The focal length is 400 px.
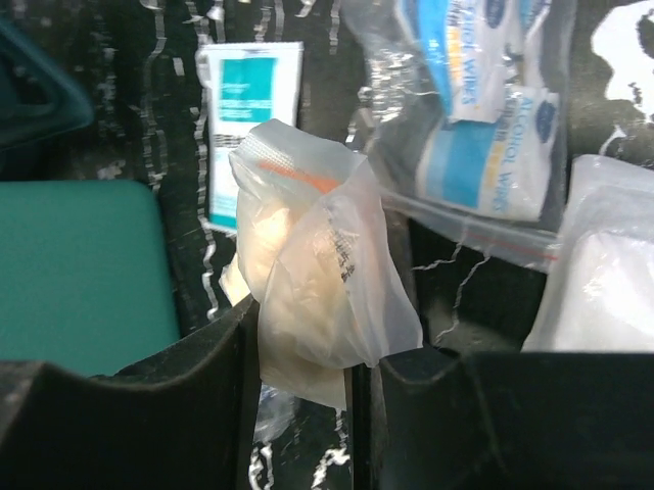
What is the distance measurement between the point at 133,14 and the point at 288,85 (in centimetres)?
12.8

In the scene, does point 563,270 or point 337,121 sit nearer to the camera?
point 563,270

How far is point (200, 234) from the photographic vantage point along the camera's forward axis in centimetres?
25.2

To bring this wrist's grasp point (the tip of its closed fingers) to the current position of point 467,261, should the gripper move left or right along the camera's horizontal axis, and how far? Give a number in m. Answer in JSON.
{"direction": "right", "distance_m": 0.068}

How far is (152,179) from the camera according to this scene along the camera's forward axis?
0.867 feet

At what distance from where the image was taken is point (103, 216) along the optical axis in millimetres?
230

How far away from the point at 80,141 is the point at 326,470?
287mm

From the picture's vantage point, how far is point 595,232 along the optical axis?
0.139 meters

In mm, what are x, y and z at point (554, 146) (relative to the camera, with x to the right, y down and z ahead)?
(84, -38, 148)

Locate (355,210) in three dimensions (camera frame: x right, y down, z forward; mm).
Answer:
(7, -10, 103)

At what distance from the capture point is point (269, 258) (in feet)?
0.381

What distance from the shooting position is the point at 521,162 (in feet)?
0.463

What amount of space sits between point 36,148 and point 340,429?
316 mm

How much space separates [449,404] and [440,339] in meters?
0.153

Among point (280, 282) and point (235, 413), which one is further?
point (280, 282)

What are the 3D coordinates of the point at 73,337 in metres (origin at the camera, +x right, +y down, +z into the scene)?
(-0.136, 0.047, 0.213)

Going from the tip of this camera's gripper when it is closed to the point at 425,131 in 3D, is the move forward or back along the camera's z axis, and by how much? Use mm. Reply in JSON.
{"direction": "forward", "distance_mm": 21}

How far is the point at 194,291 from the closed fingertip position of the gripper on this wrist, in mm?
141

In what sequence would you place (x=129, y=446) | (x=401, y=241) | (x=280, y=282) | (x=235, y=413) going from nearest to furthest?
(x=129, y=446), (x=235, y=413), (x=280, y=282), (x=401, y=241)

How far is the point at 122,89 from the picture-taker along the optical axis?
263 millimetres

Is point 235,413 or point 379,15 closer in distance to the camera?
point 235,413

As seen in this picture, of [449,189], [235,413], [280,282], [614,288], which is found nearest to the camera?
[235,413]

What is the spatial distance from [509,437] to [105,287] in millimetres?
245

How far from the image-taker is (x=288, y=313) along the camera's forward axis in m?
0.109

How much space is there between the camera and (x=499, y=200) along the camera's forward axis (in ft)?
0.487

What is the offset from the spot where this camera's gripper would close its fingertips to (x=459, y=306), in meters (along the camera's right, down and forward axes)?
(0.067, 0.009, 0.029)

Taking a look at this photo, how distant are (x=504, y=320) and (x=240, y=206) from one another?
0.120 meters
